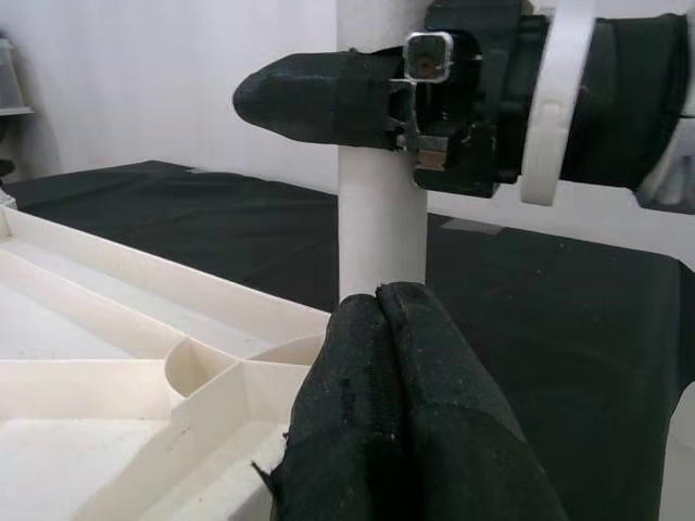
1. How far away does the spot at (589, 27) sit from the point where this was shot?
4.8 in
2. Compute the depth of the spot at (507, 275) in camera coordinates.
17.4 in
3. Along the viewing direction, how far away is the leg at (380, 233)?
7.2 in
4. The spot at (288, 460) — depth?
2.4 in
5. how far is it the leg at (380, 233) to the spot at (507, 275)
11.7 in
6. What depth does the camera see the spot at (400, 217) at?
7.1 in
7. Which is nearer to the camera, would you say: the spot at (477, 288) or the spot at (646, 398)?
the spot at (646, 398)
